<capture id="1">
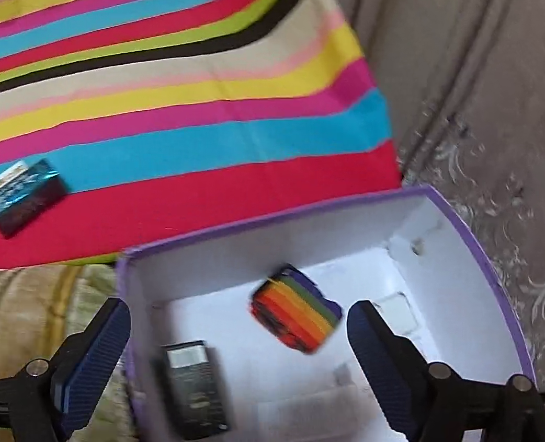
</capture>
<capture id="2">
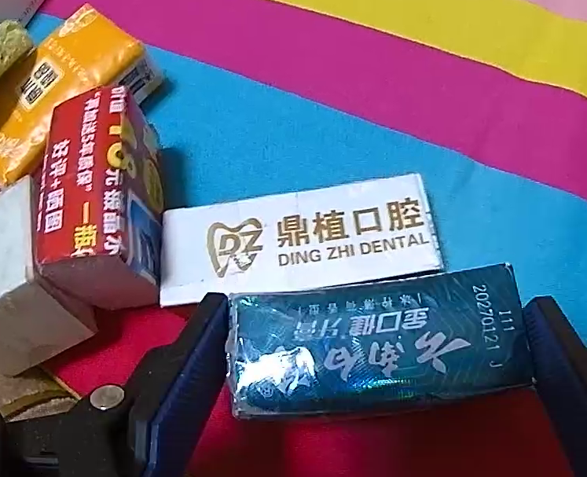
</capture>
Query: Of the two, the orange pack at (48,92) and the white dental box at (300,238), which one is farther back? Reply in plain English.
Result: The orange pack is more distant.
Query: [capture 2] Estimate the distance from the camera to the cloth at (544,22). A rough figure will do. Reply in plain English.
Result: It's roughly 17 centimeters from the lens.
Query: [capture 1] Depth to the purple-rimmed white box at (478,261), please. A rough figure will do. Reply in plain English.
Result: Estimated at 27 centimeters.
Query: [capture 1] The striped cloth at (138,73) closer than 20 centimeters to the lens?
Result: no
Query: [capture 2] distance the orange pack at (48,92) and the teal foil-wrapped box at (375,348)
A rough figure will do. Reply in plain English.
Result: 14 centimeters or so.
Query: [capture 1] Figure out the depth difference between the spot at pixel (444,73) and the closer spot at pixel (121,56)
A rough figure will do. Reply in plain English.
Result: Roughly 40 centimeters.
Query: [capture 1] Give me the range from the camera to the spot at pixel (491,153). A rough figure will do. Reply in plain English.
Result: The camera is 76 centimeters from the spot at pixel (491,153).
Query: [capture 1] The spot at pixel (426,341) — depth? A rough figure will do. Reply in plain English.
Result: Estimated at 33 centimeters.
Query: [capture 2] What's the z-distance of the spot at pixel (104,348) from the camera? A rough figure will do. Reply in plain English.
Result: Roughly 15 centimeters from the viewpoint.
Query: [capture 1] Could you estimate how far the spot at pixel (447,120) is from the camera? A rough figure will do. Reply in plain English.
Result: Depth: 83 centimeters.
